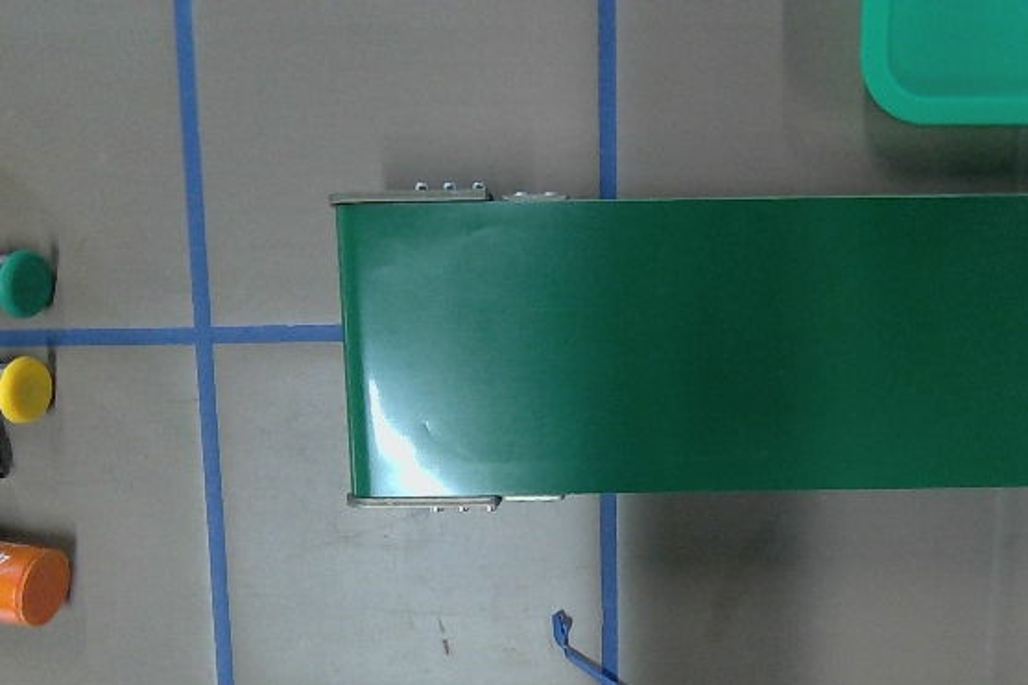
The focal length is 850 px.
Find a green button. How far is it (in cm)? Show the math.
Position in the image: (26, 276)
Endpoints: (27, 252), (27, 316)
Size in the image = 316 − 252 = 64 px
Real size ≈ 3.6 cm
Distance from the camera = focal length × real size / size in the image = 850 × 3.6 / 64 = 47.8 cm
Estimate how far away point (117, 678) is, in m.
0.534
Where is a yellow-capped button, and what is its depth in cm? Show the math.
Position in the image: (26, 383)
Endpoints: (26, 357), (26, 421)
Size in the image = 421 − 357 = 64 px
Real size ≈ 3.7 cm
Distance from the camera = focal length × real size / size in the image = 850 × 3.7 / 64 = 49.1 cm
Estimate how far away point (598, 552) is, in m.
0.525
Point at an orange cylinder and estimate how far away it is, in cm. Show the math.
Position in the image: (34, 573)
Endpoints: (35, 547), (35, 624)
Size in the image = 624 − 547 = 77 px
Real size ≈ 4.5 cm
Distance from the camera = focal length × real size / size in the image = 850 × 4.5 / 77 = 49.7 cm
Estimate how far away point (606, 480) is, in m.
0.444
